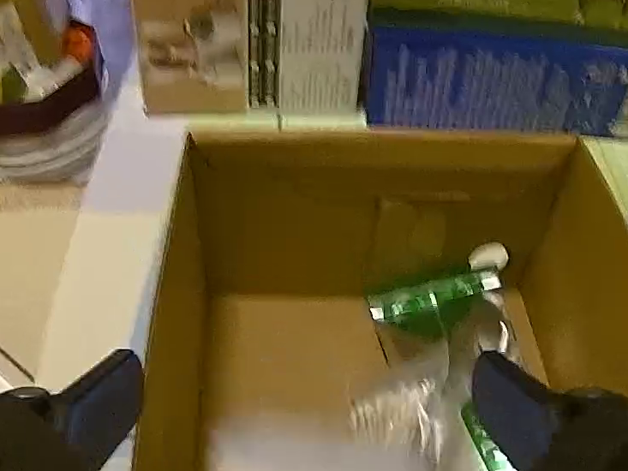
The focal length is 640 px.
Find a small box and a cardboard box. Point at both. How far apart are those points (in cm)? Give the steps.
Small box: pixel (429, 78), depth ≈ 50.7 cm
Cardboard box: pixel (248, 12), depth ≈ 47.5 cm
Difference across the image ≈ 15.1 cm
Depth difference = 50.7 - 47.5 = 3.2 cm
Straight-line distance = √(difference across the image² + depth difference²) = √(15.1² + 3.2²) = 15.4 cm
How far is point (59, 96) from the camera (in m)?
0.986
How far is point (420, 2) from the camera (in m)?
0.465
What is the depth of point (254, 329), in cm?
38.5
